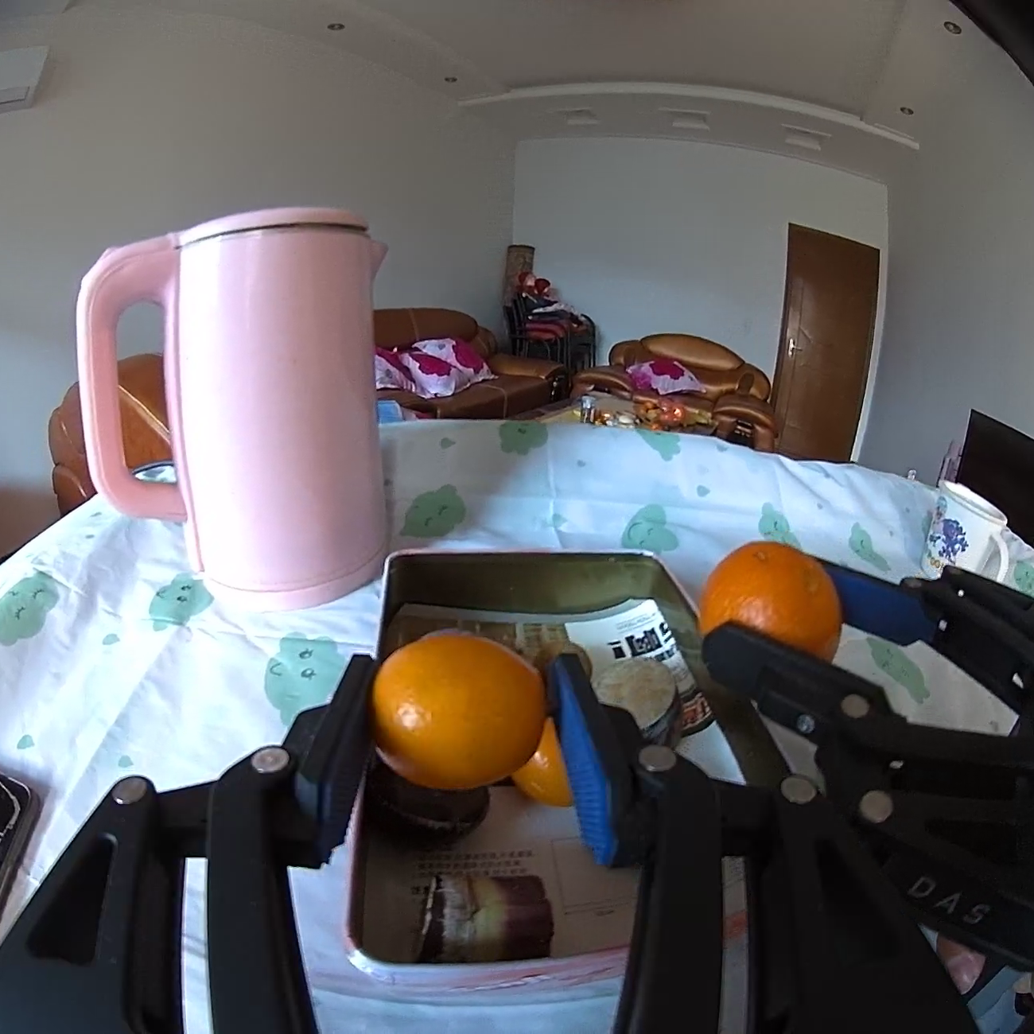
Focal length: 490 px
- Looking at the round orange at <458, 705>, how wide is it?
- 3.8 centimetres.
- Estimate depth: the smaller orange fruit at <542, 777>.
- 16.0 centimetres.
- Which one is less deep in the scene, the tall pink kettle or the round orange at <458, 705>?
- The round orange.
